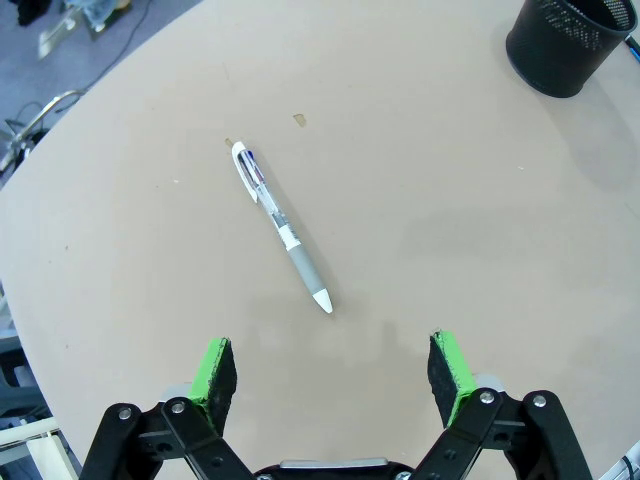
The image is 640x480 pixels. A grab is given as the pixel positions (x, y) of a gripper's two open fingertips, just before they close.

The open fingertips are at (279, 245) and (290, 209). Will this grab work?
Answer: No

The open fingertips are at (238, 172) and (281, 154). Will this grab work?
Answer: No

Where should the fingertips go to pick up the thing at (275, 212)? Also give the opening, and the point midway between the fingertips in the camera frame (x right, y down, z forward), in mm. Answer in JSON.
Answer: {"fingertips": [[250, 237], [310, 202]], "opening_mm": 50, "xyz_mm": [-28, -18, 256]}

